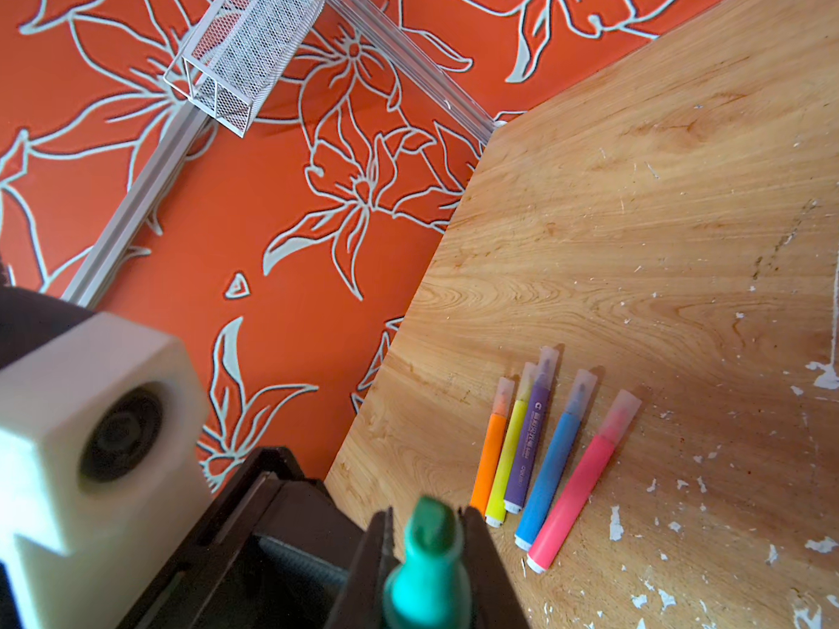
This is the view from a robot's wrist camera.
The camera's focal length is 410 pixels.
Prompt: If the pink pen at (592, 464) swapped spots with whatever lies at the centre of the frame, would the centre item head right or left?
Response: Right

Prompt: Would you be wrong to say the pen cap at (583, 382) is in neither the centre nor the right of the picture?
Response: Yes

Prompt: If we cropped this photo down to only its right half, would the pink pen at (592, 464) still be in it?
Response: Yes

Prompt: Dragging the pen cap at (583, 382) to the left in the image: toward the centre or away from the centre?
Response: Toward the centre

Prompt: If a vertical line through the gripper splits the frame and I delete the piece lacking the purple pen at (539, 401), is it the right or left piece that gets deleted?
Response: Left

